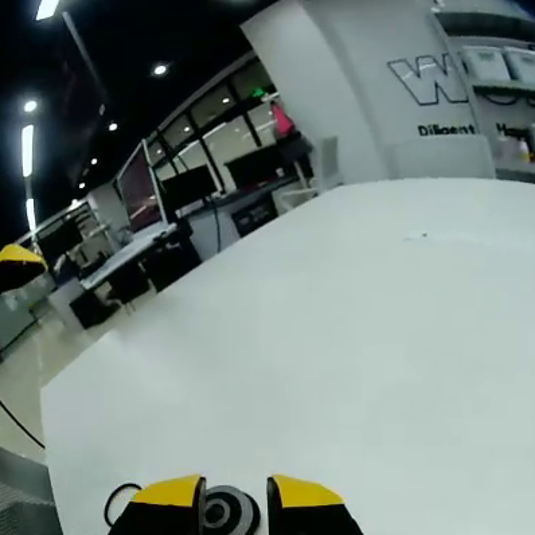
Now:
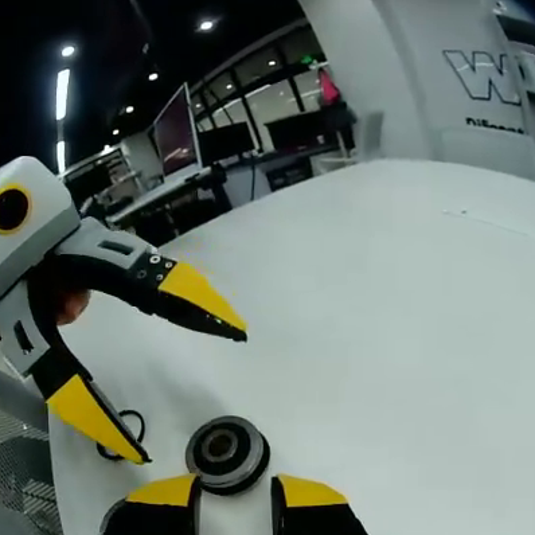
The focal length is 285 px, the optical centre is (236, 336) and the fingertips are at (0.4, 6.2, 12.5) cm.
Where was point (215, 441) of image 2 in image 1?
[211, 510]
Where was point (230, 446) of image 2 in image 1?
[224, 514]
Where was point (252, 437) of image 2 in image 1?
[242, 503]
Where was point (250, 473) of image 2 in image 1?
[243, 534]
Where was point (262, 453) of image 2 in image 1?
[253, 516]
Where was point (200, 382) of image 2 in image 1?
[188, 430]
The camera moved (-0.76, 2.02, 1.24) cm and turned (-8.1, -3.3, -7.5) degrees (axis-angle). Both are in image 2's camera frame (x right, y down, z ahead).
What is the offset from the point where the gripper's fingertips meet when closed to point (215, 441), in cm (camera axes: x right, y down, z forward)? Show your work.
Match in image 1: (211, 510)
Lens distortion: too large to triangulate
Estimated depth ≈ 14.1 cm
Right of the camera ≈ -1.1 cm
Down from the camera ≈ 5.5 cm
From the fingertips = (right, down, depth) - fingertips = (-1.1, 5.5, 14.1) - (0.4, 6.2, 12.5) = (-1.5, -0.7, 1.6) cm
Between the fingers? no
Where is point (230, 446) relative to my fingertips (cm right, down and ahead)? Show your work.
Match in image 1: (224, 514)
Lens distortion: too large to triangulate
Estimated depth ≈ 13.7 cm
Right of the camera ≈ -0.3 cm
Down from the camera ≈ 5.6 cm
From the fingertips = (right, down, depth) - fingertips = (-0.3, 5.6, 13.7) - (0.4, 6.2, 12.5) = (-0.7, -0.6, 1.2) cm
Between the fingers? maybe
